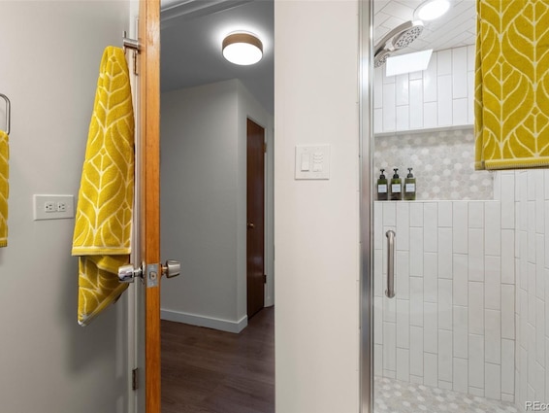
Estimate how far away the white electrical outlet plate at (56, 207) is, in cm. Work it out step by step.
Edge pixels: (33, 207), (74, 207)
Physical span ≈ 16.0 cm
Span in pixels = 74 - 33 = 41 px
Focal length ≈ 280 px
Depth = focal length * physical span / span in pixels = 280 * 16.0 / 41 = 109.3 cm
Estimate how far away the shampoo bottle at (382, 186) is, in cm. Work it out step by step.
Edge pixels: (382, 168), (382, 200)
Physical span ≈ 14.0 cm
Span in pixels = 200 - 168 = 32 px
Depth = focal length * physical span / span in pixels = 280 * 14.0 / 32 = 122.5 cm
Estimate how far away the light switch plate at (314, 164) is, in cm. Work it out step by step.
Edge pixels: (295, 162), (330, 162)
Physical span ≈ 12.0 cm
Span in pixels = 330 - 295 = 35 px
Depth = focal length * physical span / span in pixels = 280 * 12.0 / 35 = 96.0 cm
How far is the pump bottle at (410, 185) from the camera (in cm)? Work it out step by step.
Edge pixels: (409, 167), (409, 200)
Physical span ≈ 17.1 cm
Span in pixels = 200 - 167 = 33 px
Depth = focal length * physical span / span in pixels = 280 * 17.1 / 33 = 145.1 cm
